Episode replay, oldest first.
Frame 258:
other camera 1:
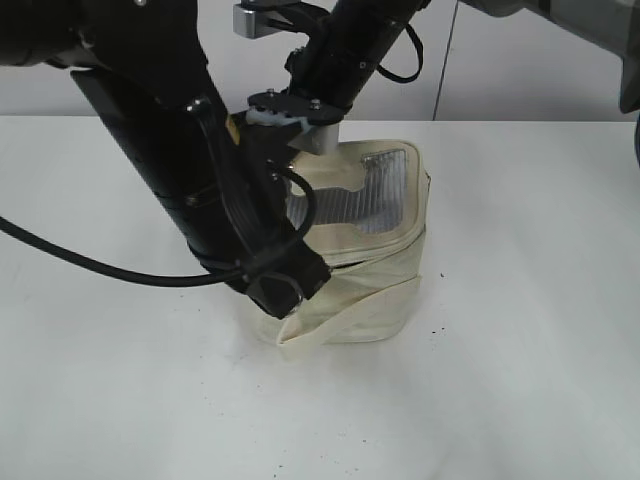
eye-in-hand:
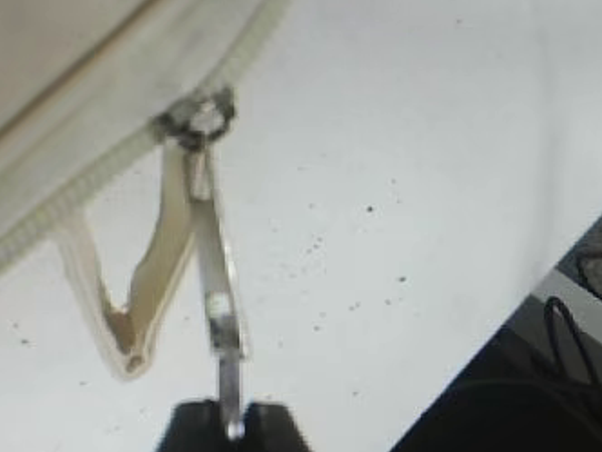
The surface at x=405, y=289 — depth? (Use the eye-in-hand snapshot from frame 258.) Around 303 mm.
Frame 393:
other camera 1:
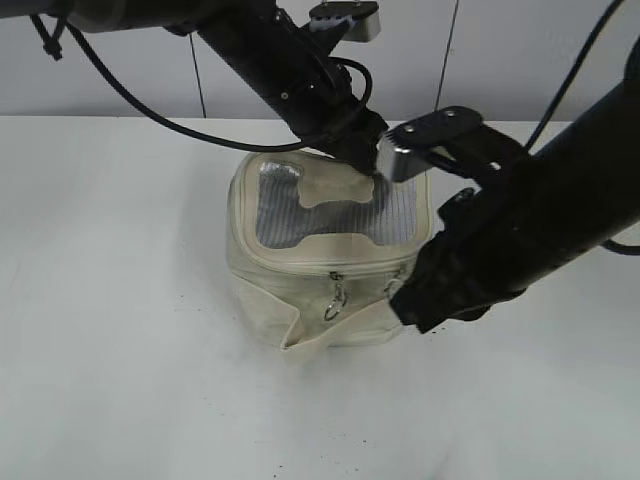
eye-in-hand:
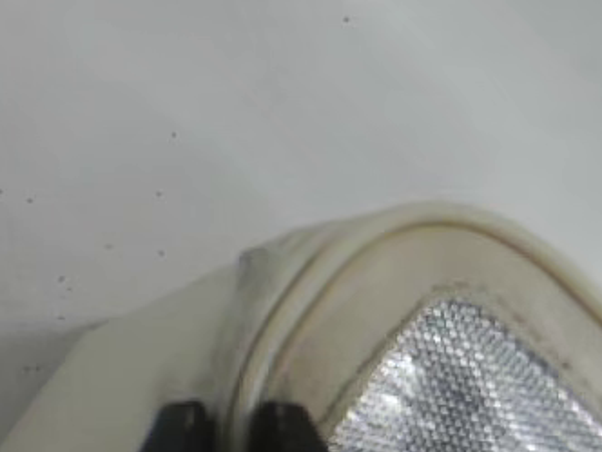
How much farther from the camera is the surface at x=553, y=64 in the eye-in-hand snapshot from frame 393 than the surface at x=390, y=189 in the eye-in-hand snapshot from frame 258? 67 mm.
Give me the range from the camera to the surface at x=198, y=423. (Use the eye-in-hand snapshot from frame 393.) Around 109 mm.
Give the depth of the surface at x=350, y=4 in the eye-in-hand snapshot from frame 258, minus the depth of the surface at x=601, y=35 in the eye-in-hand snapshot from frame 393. -93 mm.
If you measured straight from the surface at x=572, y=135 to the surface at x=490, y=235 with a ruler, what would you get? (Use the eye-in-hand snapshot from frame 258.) Around 44 mm.
